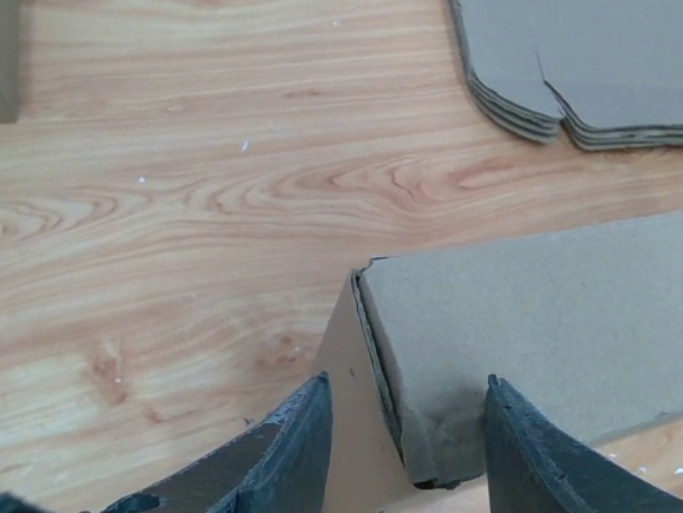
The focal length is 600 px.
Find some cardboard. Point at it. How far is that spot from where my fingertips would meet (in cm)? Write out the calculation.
Where the fingertips would meet: pixel (407, 391), depth ≈ 14.9 cm
Cardboard: pixel (644, 318), depth ≈ 17.3 cm
Ahead = object depth - fingertip depth = 17.3 - 14.9 = 2.4 cm
Right of the fingertips ≈ 6.9 cm
Down from the fingertips ≈ -1.8 cm
Straight-line distance = sqrt(ahead^2 + right^2 + down^2) = sqrt(2.4^2 + 6.9^2 + (-1.8)^2) = 7.5 cm
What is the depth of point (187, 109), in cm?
36.7
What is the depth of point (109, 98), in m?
0.36
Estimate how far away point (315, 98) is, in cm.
39.5
